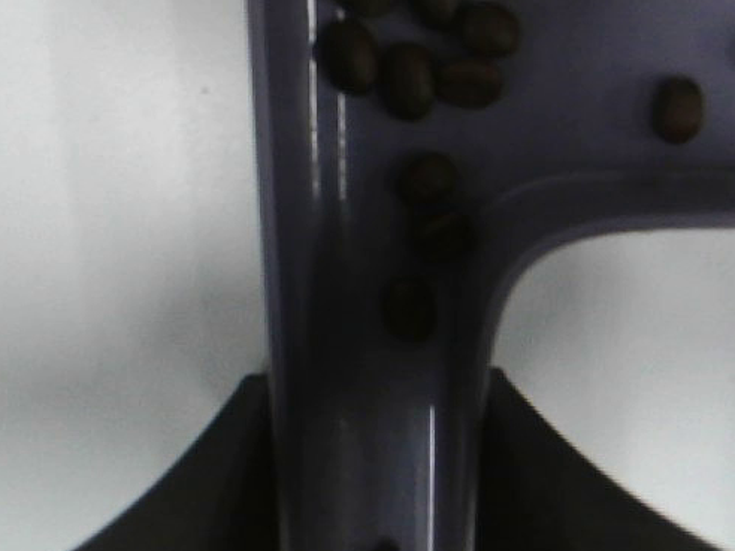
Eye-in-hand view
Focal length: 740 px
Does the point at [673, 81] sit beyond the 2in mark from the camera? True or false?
True.
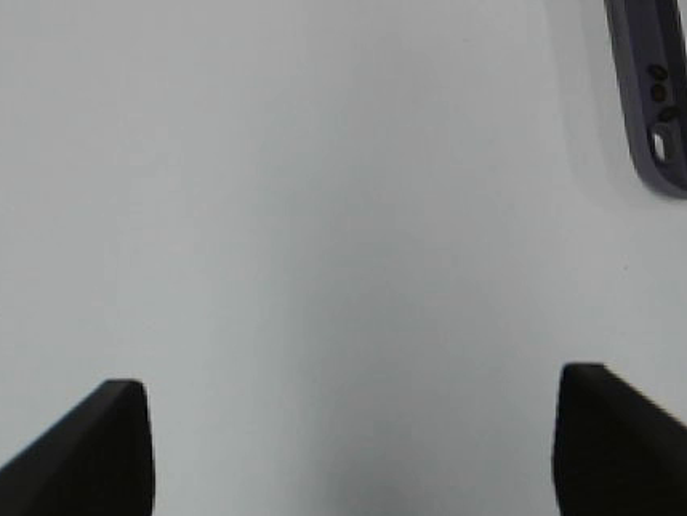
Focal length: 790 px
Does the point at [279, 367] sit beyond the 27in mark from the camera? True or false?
False.
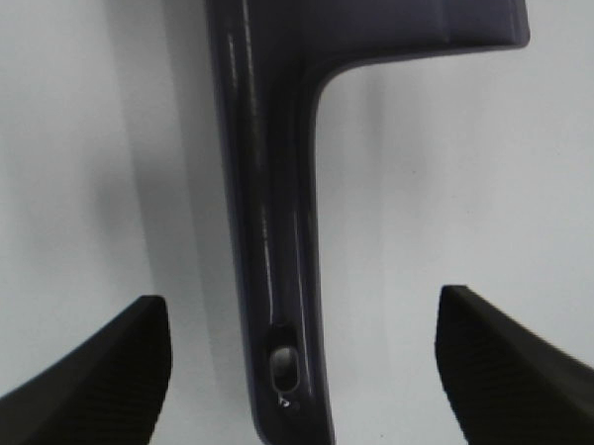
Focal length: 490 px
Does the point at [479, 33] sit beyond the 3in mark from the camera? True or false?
True.
